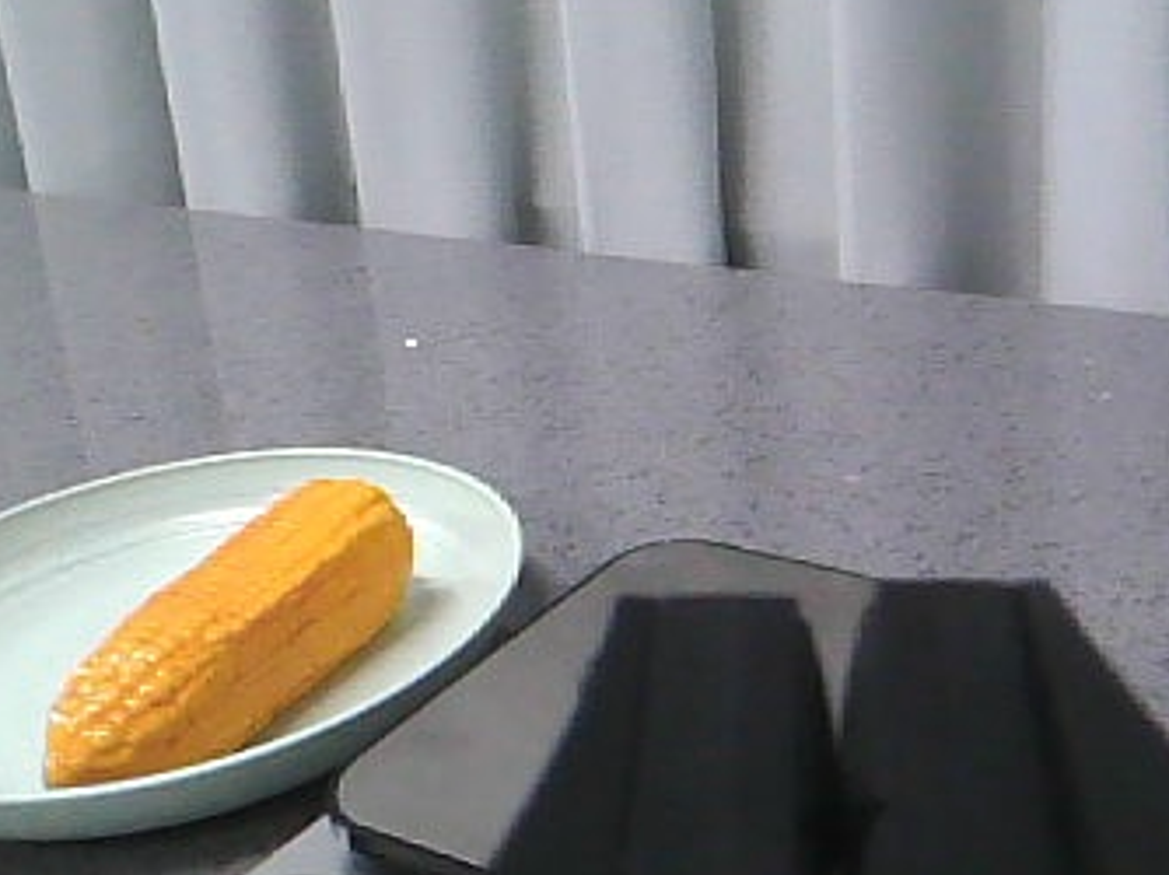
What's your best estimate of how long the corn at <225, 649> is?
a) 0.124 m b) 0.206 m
a
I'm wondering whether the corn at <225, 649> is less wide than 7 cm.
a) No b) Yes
b
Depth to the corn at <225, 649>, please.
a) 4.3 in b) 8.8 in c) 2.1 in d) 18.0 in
d
